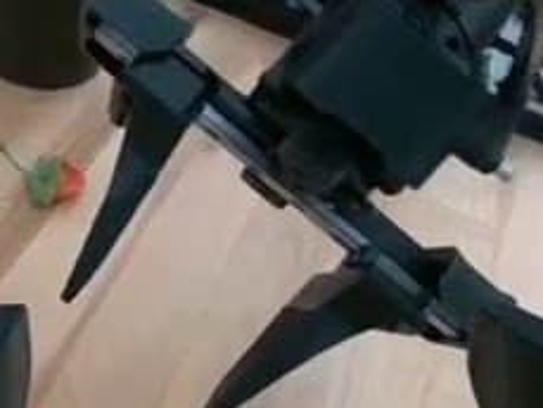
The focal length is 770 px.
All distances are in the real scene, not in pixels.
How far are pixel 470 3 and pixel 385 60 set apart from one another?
0.139 feet

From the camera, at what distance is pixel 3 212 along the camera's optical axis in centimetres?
37.5

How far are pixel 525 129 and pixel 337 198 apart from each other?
0.346 metres

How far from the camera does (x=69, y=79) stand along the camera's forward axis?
45.6 centimetres

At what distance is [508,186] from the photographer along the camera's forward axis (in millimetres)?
524

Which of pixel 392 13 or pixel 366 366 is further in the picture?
pixel 366 366

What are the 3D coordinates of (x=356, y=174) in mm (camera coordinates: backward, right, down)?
(-250, 26, -9)

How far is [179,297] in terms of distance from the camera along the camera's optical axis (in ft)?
1.222

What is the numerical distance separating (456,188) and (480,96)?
29.7cm

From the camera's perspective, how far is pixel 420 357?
0.393 metres

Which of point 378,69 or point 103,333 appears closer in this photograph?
point 378,69

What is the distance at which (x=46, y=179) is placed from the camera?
387 millimetres

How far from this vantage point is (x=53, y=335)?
334mm

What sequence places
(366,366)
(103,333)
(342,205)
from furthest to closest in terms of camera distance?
(366,366) > (103,333) > (342,205)

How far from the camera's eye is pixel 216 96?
255 millimetres

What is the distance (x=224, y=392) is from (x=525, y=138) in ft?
1.244

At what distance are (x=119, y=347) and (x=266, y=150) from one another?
0.434 ft

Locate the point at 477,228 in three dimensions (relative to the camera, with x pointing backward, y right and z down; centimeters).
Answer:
(-48.1, 12.2, 1.5)

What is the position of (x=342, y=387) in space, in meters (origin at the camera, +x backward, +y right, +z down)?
(-0.365, 0.032, 0.086)

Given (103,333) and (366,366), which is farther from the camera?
(366,366)

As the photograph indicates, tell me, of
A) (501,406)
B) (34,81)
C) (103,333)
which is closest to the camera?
(501,406)

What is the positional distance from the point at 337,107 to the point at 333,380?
0.610ft

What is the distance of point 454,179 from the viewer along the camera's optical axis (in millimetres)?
511
